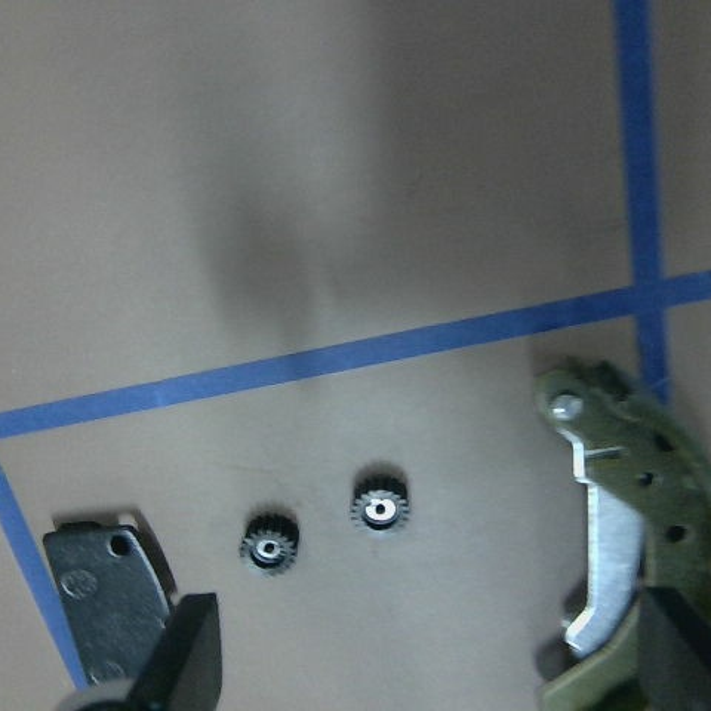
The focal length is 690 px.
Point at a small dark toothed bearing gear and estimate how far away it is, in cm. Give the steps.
Location: (270, 541)
Endpoints: (244, 535), (296, 553)
Apparent span = √((296 - 244)² + (553 - 535)²) = 55 px
Real span ≈ 2.0 cm
Depth = focal length × real span / apparent span = 690 × 2.0 / 55 = 25.1 cm
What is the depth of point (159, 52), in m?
0.198
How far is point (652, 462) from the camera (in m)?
0.225
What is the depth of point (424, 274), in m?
0.220
